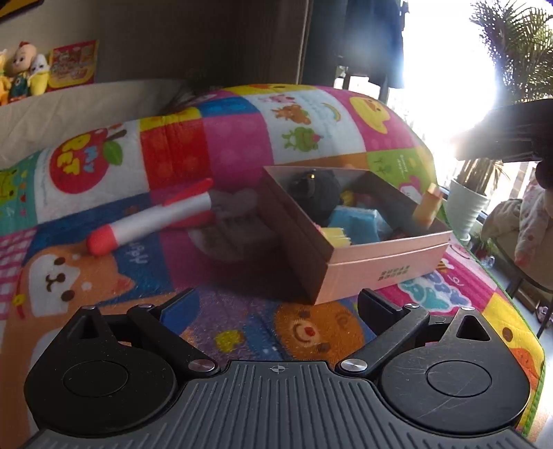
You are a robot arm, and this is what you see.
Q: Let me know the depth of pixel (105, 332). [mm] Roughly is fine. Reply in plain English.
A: In this image, the depth of pixel (105, 332) is roughly 68 mm.
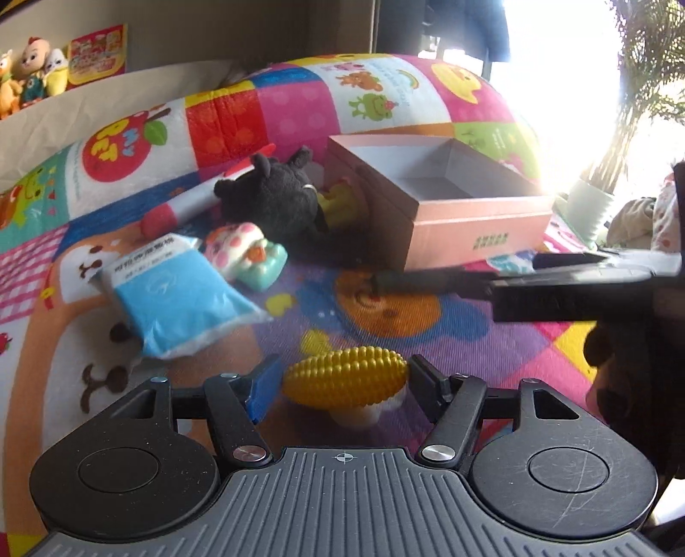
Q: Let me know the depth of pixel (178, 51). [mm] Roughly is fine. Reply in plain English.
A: In this image, the depth of pixel (178, 51) is roughly 793 mm.
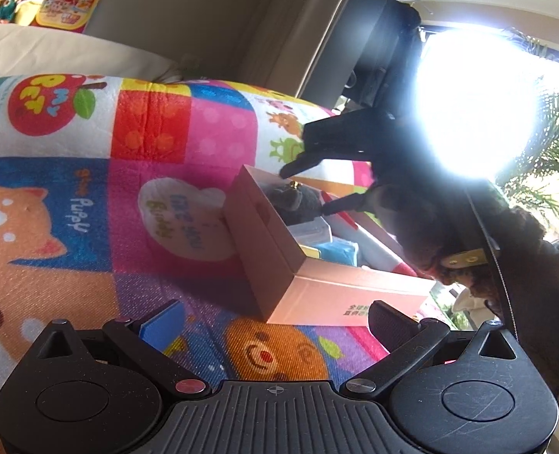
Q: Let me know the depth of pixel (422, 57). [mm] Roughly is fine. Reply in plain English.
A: In this image, the depth of pixel (422, 57) is roughly 1517 mm.
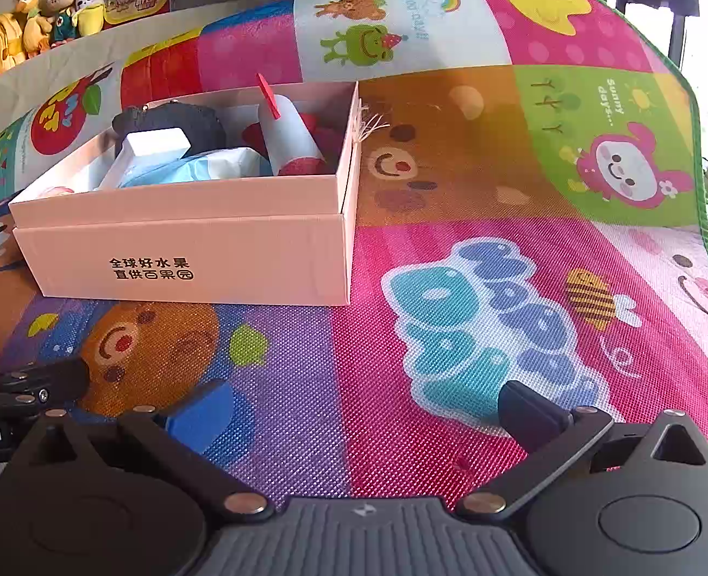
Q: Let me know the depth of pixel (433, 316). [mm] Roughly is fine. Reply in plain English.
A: In this image, the depth of pixel (433, 316) is roughly 190 mm.
